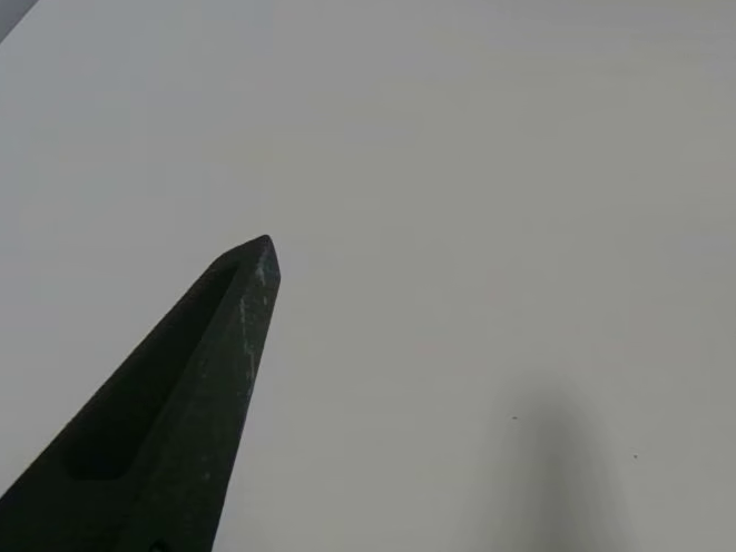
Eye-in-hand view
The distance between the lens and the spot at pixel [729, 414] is 180 millimetres.
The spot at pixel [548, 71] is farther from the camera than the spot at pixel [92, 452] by 210 millimetres.
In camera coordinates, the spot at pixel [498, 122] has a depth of 273 millimetres.
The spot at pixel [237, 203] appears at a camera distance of 255 millimetres.
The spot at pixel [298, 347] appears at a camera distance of 211 millimetres.
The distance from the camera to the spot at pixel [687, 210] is 231 millimetres.
